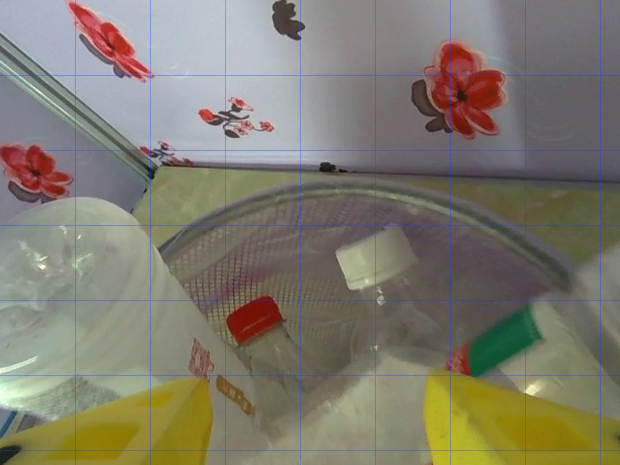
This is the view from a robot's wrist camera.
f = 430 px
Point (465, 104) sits 40.4 centimetres from the camera.
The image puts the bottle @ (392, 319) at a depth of 19.2 centimetres.
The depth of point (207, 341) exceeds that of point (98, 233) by 4.4 centimetres.
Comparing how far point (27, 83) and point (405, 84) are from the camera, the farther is point (27, 83).
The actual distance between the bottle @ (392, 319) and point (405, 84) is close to 28.8 centimetres.
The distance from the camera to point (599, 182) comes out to 41.7 centimetres.
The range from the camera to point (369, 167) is 55.7 centimetres.
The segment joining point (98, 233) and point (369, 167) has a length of 45.3 centimetres.
